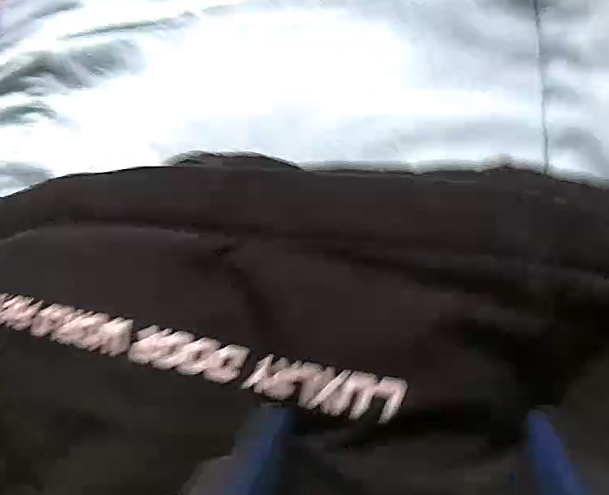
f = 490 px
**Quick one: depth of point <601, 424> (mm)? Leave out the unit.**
104

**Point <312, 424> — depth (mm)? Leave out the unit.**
107

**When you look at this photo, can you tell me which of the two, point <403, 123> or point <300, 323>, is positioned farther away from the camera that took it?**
point <403, 123>

